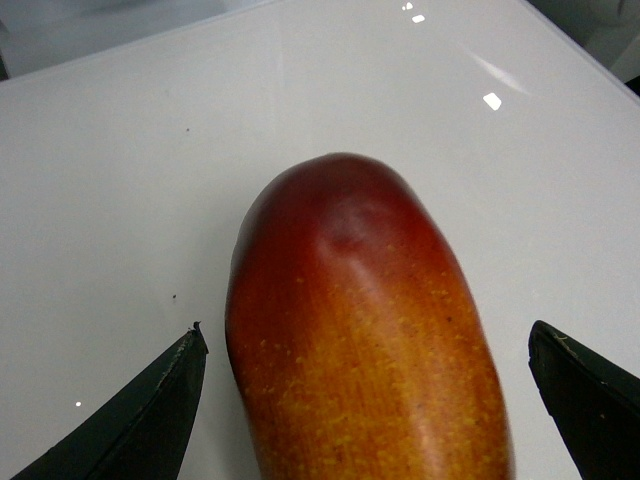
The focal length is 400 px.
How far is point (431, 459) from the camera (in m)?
0.071
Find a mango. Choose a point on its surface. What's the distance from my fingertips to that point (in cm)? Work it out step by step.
Where the fingertips would meet: pixel (364, 340), depth ≈ 10.0 cm
Mango: pixel (360, 341), depth ≈ 7.6 cm
Ahead = object depth − fingertip depth = 7.6 − 10.0 = -2.4 cm
Right of the fingertips ≈ -0.3 cm
Down from the fingertips ≈ -0.5 cm
Straight-line distance = √(ahead² + right² + down²) = √((-2.4)² + (-0.3)² + (-0.5)²) = 2.5 cm
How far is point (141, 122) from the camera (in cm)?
17.8
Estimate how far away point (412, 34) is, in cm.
21.0
